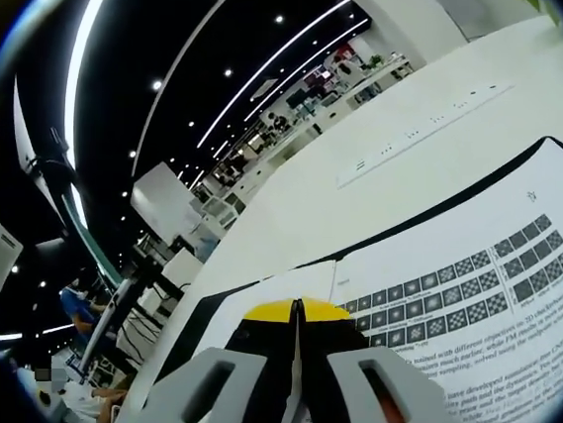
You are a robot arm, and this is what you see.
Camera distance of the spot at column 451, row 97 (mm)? 208 mm.
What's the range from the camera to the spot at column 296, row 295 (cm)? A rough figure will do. 16 cm.
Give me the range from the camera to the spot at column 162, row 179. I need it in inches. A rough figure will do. 166 in.
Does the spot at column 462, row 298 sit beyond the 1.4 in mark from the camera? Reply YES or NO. YES.
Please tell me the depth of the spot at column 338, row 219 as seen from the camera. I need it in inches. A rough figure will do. 9 in.
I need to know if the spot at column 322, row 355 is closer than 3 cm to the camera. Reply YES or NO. NO.
